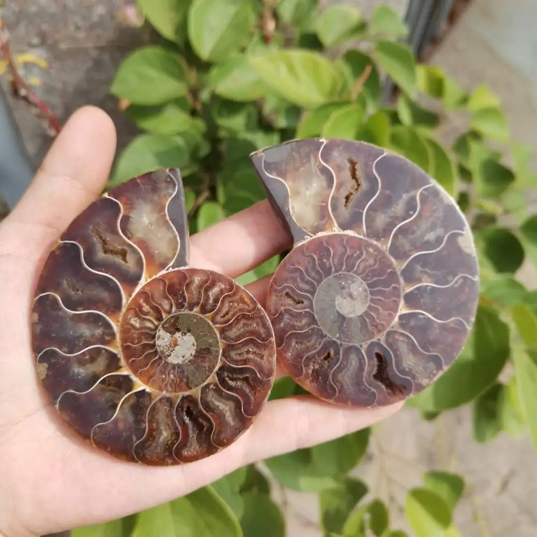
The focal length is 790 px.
The width across the brown ammonite shell at column 147, row 333 works out to 9 centimetres.
The estimate for the length of the green leaf at column 470, row 365 is 5 centimetres.
The 3D distance between the green leaf at column 470, row 365 and the brown ammonite shell at column 147, row 333 comes to 13 centimetres.
